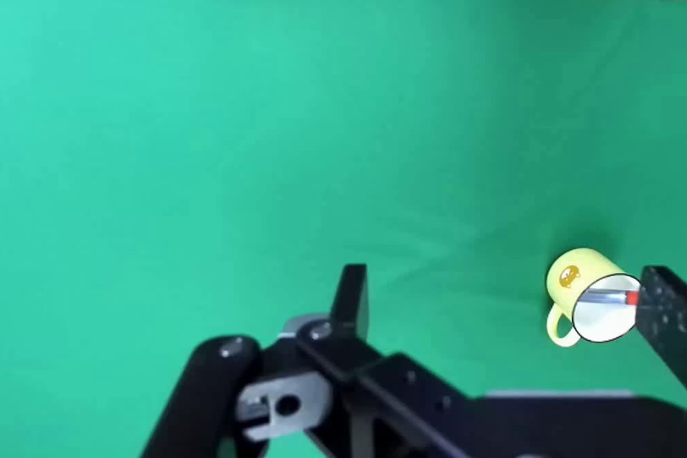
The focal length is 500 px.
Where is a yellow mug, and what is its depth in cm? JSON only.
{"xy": [592, 289], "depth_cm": 63.1}
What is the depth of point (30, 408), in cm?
60.7
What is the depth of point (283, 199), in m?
0.565
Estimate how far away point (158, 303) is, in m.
0.586
